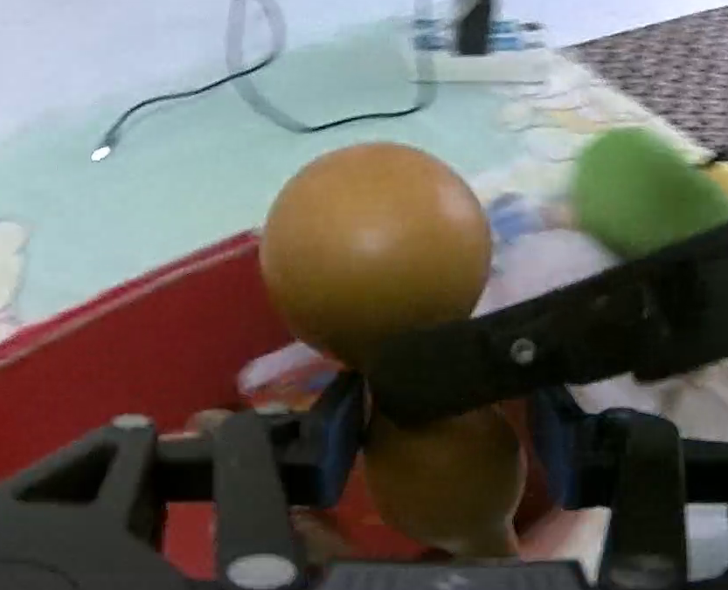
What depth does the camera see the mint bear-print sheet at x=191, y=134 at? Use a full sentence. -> The estimated depth of the mint bear-print sheet at x=191, y=134 from the camera is 60.1 cm.
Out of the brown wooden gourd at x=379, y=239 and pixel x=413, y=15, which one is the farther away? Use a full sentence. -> As for the brown wooden gourd at x=379, y=239 and pixel x=413, y=15, the farther away is pixel x=413, y=15.
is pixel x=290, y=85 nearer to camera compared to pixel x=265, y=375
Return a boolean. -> False
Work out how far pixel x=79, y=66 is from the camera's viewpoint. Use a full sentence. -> From the viewpoint of this photo, pixel x=79, y=66 is 56.4 cm away.
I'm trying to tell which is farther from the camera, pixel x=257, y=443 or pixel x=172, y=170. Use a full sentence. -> Comparing pixel x=172, y=170 and pixel x=257, y=443, the more distant object is pixel x=172, y=170.
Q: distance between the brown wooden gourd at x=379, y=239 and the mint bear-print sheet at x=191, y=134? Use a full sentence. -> The brown wooden gourd at x=379, y=239 and the mint bear-print sheet at x=191, y=134 sit about 52.5 cm from each other.
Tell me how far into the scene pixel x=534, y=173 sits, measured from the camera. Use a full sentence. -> The estimated depth of pixel x=534, y=173 from the camera is 51.8 cm.
